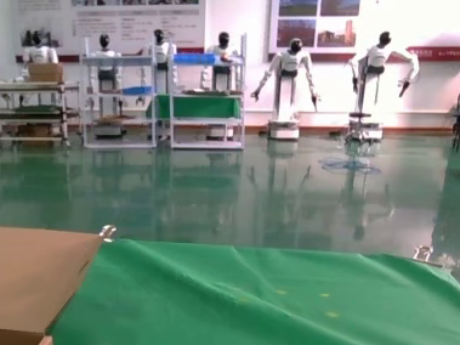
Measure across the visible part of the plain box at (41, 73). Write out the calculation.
Physical size ≈ 38.7 cm
Opposite edges: (28, 73), (62, 73)
Size in the image = 62 − 28 = 34 px
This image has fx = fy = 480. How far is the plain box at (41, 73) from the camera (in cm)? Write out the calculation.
Depth = focal length × physical size ÷ size in the image = 480 × 38.7 ÷ 34 = 546.4 cm
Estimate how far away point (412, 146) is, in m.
5.387
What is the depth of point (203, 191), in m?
3.913
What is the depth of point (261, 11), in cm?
537.1
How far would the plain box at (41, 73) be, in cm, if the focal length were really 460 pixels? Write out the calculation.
Depth = focal length × physical size ÷ size in the image = 460 × 38.7 ÷ 34 = 523.6 cm
